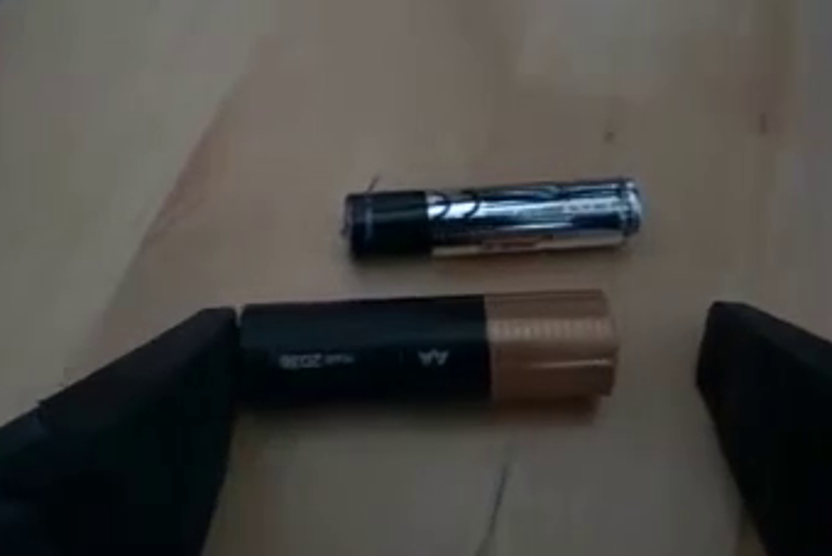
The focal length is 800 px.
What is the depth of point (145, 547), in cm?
7.6
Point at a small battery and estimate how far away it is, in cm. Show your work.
Location: (527, 216)
Edges: (343, 227), (641, 211)
Size in the image = √((641 − 343)² + (227 − 211)²) = 298 px
True size ≈ 4.2 cm
Depth = focal length × true size / size in the image = 800 × 4.2 / 298 = 11.3 cm
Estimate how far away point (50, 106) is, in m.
0.132
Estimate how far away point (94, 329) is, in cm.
11.1
